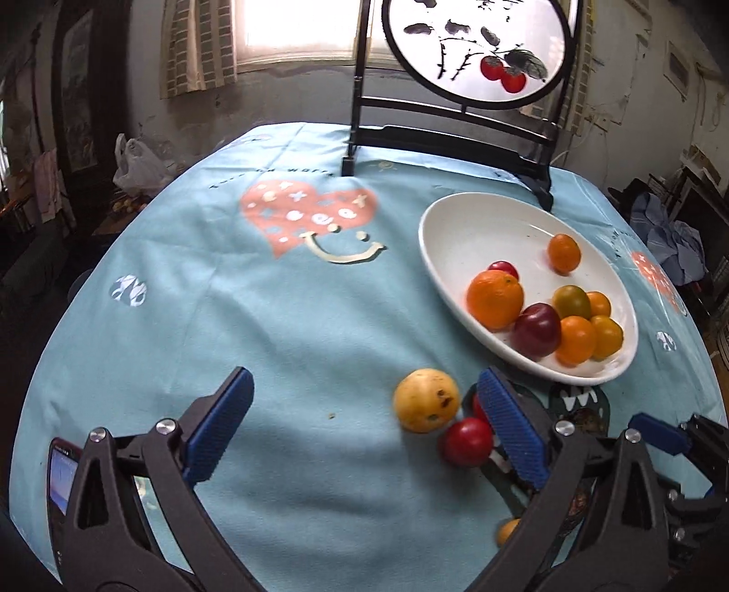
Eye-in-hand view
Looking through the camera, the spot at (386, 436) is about 5.9 inches away.
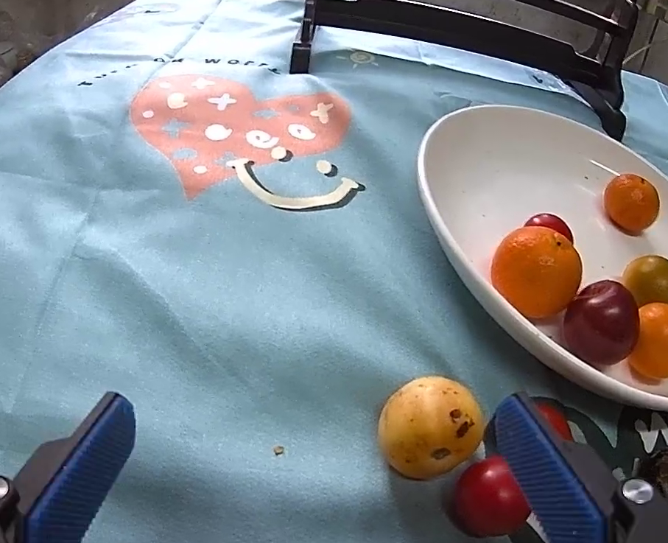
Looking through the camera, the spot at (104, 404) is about 4.0 inches away.
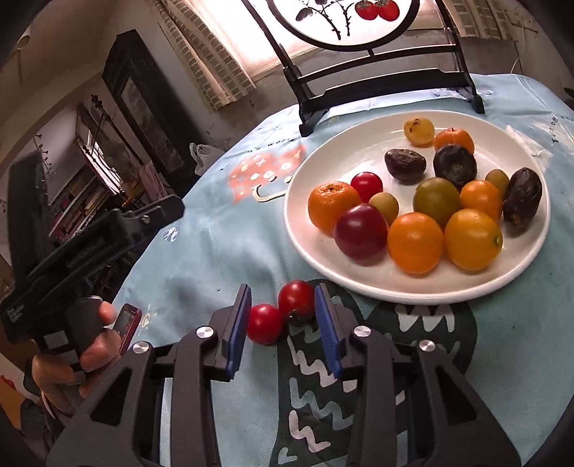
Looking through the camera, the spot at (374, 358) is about 2.4 inches away.
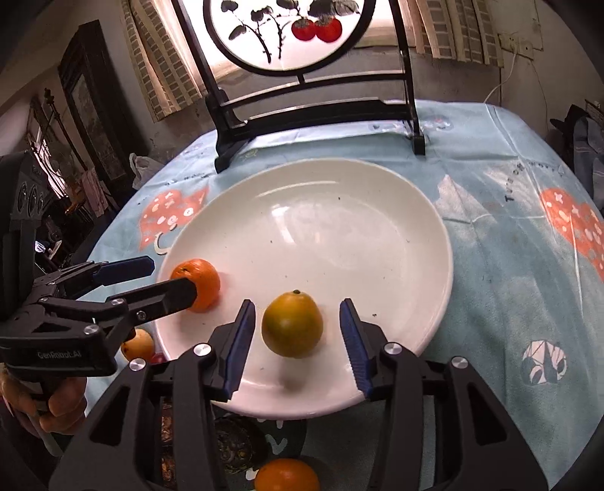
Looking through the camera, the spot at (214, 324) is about 7.0 inches away.
